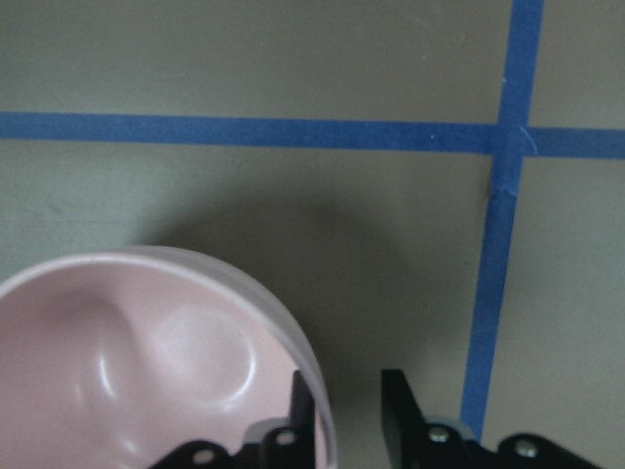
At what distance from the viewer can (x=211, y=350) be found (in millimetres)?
179

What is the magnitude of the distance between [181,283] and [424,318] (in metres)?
0.094

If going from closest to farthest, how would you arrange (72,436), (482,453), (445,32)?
(482,453) < (445,32) < (72,436)

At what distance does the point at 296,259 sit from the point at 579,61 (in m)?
0.119

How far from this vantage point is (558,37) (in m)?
0.148

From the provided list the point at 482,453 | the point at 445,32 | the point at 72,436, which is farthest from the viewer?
the point at 72,436

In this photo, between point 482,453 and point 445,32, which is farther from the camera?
point 445,32

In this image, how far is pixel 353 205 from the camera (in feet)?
0.552

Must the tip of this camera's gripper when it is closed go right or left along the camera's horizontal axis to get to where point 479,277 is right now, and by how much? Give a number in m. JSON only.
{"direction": "right", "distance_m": 0.050}

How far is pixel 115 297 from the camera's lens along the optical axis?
6.68 inches

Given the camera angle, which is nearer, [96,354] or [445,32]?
[445,32]

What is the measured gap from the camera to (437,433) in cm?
10.9

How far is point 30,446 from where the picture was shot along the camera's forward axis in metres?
0.160

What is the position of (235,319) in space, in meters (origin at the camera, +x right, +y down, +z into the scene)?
(-0.030, 0.032, 0.174)

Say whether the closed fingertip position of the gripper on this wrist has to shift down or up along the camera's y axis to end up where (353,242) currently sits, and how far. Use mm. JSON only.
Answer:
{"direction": "up", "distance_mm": 55}

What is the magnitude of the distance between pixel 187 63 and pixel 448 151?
9.7 centimetres

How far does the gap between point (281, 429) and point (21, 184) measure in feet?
0.471

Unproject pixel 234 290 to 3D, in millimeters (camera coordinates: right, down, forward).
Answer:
(-26, 18, 149)

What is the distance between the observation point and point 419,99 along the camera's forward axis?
15.7 centimetres

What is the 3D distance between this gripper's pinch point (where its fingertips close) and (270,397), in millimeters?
33

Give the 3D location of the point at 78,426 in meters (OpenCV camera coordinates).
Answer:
(-0.090, 0.073, 0.173)

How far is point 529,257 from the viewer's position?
167mm

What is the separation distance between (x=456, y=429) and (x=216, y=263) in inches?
3.93

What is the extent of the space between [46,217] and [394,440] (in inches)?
6.12

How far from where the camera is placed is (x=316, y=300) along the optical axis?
17.9 cm

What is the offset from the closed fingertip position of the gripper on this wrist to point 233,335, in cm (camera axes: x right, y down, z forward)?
(-4.3, -1.8, 1.6)
